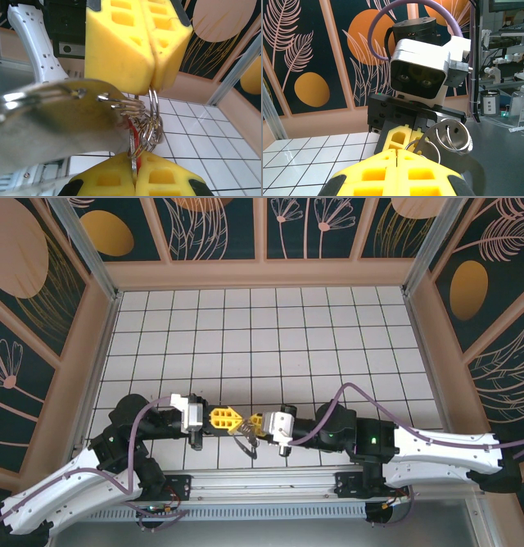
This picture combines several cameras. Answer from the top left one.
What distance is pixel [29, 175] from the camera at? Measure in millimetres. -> Estimated at 339 mm.
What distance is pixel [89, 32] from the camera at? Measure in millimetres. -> Estimated at 67 mm.
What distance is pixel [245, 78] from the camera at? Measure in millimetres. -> Estimated at 788 mm.
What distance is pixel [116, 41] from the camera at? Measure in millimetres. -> Estimated at 61 mm.
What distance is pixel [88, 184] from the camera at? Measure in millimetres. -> Estimated at 61 mm.
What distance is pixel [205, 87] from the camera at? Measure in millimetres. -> Estimated at 864 mm.
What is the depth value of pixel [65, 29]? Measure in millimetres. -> 123 mm from the camera.
